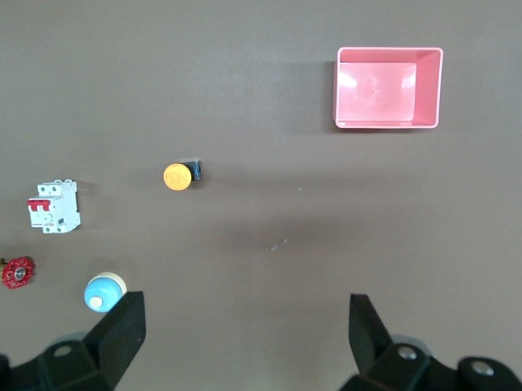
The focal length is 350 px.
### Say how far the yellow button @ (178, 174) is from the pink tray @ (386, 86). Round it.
14 inches.

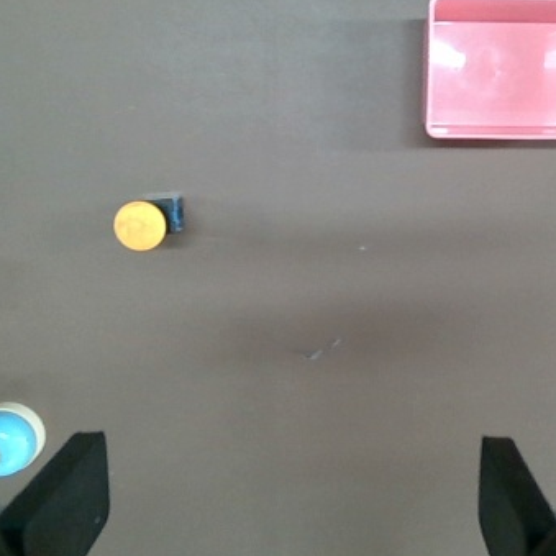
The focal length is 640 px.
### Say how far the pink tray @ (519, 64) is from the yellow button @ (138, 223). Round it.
14 inches.

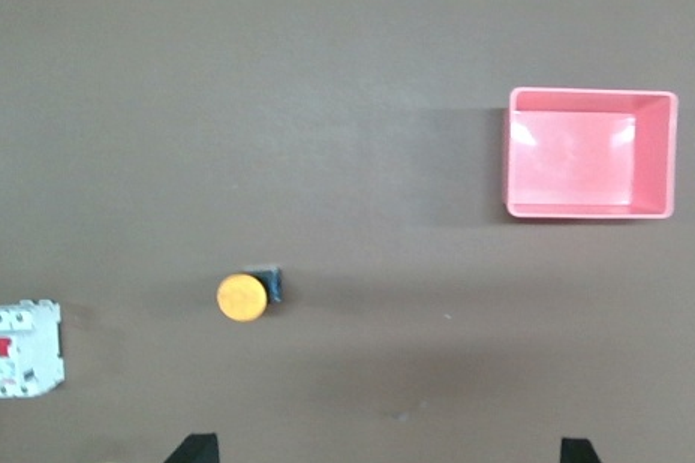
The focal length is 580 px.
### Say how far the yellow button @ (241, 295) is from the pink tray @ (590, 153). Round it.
14 inches.

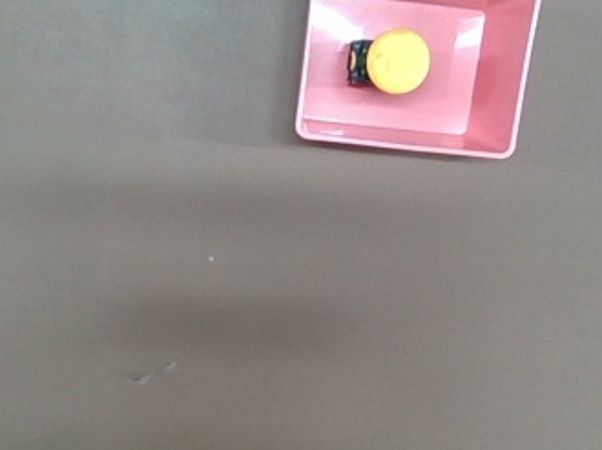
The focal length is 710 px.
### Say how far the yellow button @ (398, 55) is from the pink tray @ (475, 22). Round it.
4 inches.

